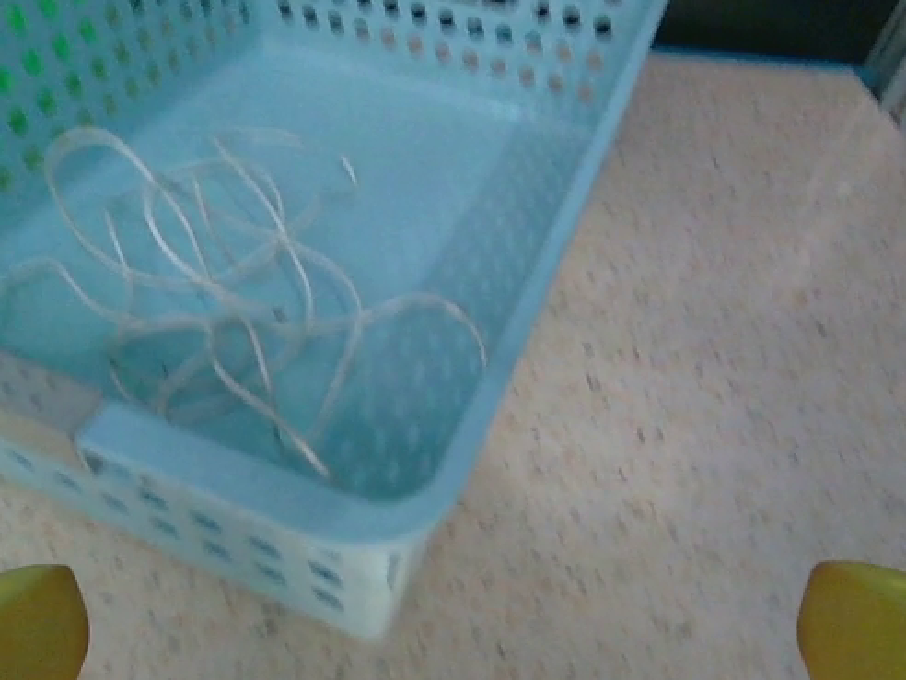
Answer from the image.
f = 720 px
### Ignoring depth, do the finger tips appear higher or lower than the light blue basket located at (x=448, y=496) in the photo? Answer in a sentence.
In the photo, the finger tips appear lower than the light blue basket located at (x=448, y=496).

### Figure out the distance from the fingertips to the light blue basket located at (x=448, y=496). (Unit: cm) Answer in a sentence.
I estimate 3.1 cm.

